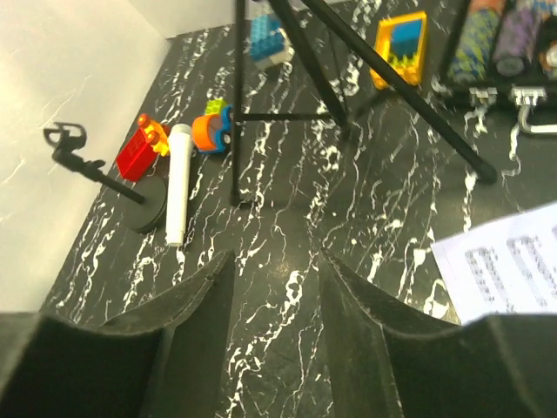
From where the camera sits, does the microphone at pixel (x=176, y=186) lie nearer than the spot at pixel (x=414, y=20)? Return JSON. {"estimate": false}
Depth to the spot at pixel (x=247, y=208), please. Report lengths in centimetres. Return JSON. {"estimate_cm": 53.7}
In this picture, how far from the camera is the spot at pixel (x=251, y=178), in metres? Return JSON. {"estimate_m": 0.557}
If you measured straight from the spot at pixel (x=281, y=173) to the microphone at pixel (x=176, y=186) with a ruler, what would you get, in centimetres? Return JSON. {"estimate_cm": 19.1}
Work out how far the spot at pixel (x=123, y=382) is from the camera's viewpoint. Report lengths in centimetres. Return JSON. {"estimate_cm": 5.3}
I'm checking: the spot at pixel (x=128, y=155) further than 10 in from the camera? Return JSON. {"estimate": true}
